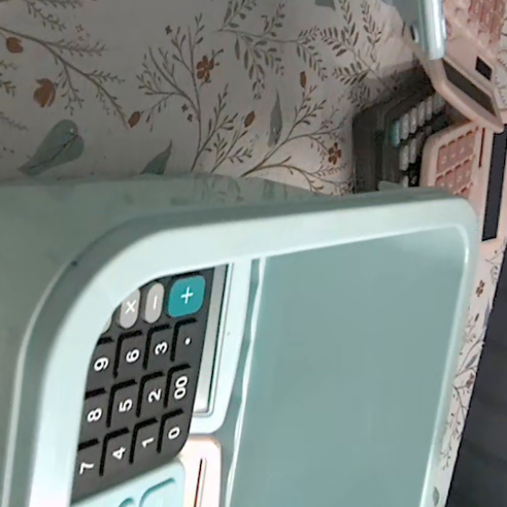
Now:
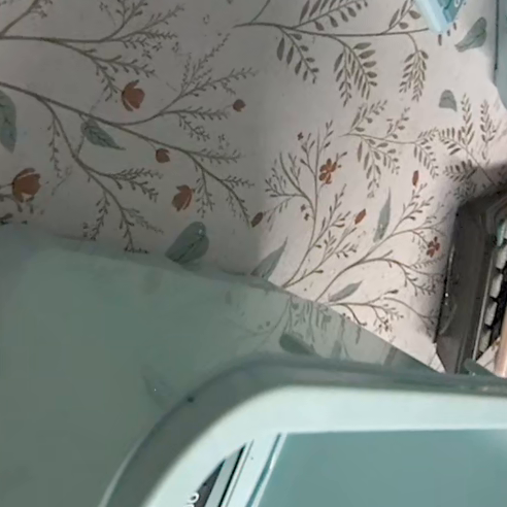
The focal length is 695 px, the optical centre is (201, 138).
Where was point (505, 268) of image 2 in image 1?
[410, 169]
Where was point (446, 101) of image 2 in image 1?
out of view
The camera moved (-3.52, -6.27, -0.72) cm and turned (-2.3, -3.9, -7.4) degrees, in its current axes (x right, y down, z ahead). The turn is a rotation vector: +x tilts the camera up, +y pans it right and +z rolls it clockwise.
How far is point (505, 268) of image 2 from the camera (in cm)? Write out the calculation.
Same point in image 1: (410, 169)
Lens distortion: small, but non-square pixels can throw off triangulation
Estimated depth ~ 48.5 cm
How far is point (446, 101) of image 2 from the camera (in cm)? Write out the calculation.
Same point in image 1: out of view, so can't triangulate
Estimated depth ~ 41.9 cm
